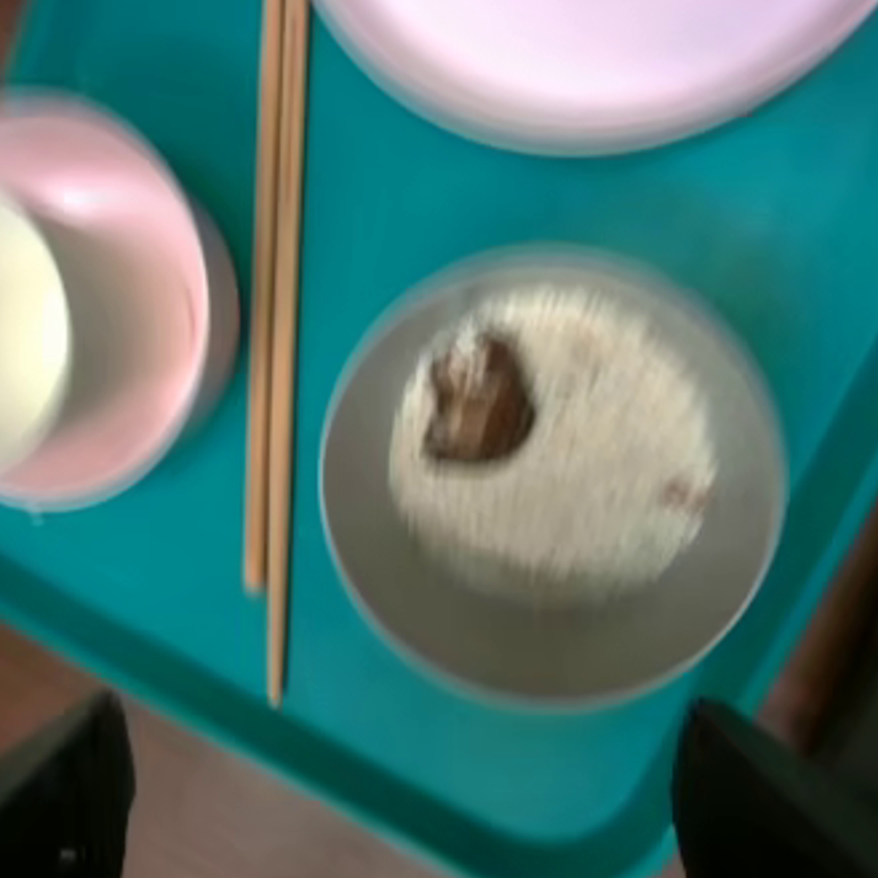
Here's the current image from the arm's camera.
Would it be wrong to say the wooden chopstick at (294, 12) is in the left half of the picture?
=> No
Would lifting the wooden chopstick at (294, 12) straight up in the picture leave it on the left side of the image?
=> Yes
